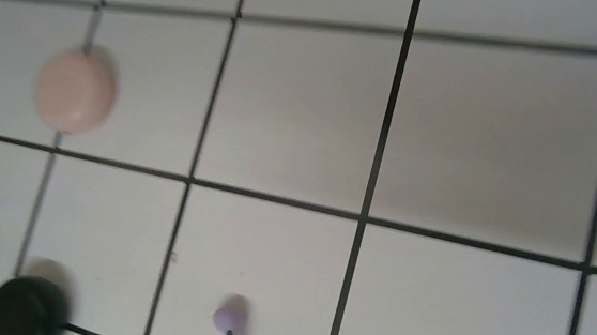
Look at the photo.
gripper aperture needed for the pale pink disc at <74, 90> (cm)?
5.0
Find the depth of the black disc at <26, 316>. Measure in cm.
23.7
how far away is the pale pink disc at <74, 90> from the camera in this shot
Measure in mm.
249
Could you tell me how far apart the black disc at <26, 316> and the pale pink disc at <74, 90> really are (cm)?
13.4
